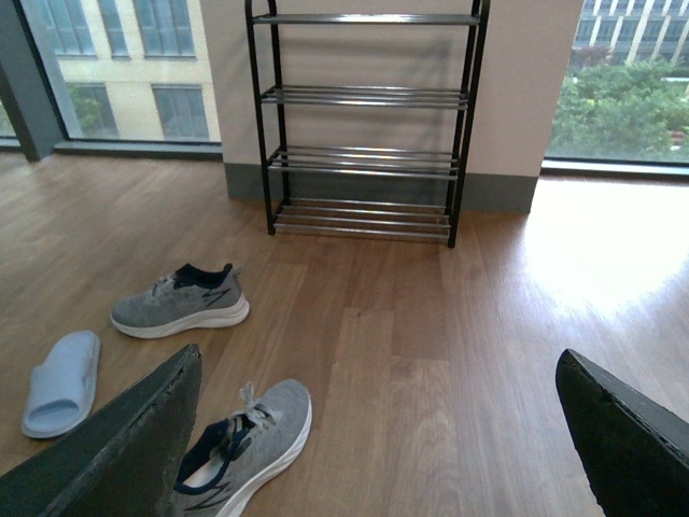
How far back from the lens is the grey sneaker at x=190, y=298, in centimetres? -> 81.9 cm
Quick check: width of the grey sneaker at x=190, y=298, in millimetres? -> 116 mm
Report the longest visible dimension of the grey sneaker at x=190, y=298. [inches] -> 10.0 in
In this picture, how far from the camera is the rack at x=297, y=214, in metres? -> 1.260 m
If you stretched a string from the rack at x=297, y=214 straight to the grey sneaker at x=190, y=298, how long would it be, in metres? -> 0.514 m
